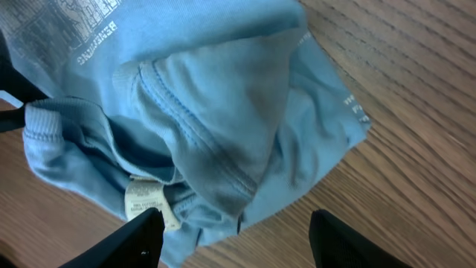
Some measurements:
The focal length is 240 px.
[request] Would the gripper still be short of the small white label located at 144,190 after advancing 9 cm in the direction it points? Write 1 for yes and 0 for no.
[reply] 0
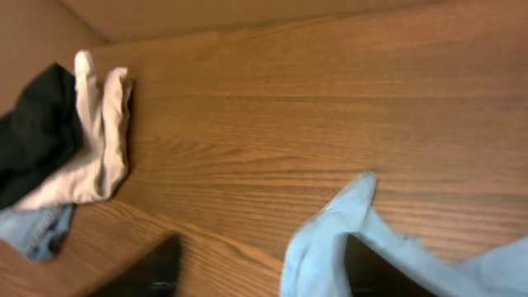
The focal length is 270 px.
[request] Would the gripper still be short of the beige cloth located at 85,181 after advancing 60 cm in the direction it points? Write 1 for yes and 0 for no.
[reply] 0
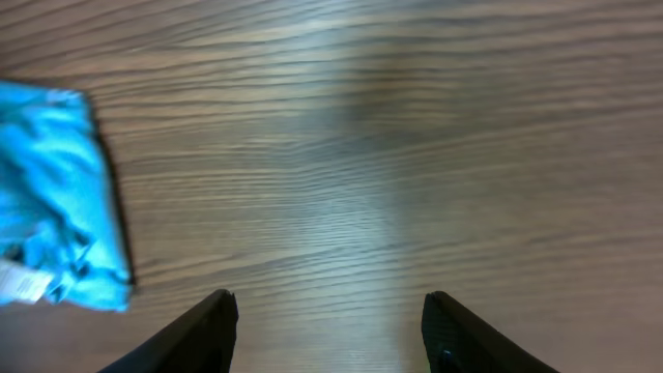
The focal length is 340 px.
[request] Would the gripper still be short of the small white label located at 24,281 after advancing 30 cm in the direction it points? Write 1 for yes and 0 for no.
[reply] 0
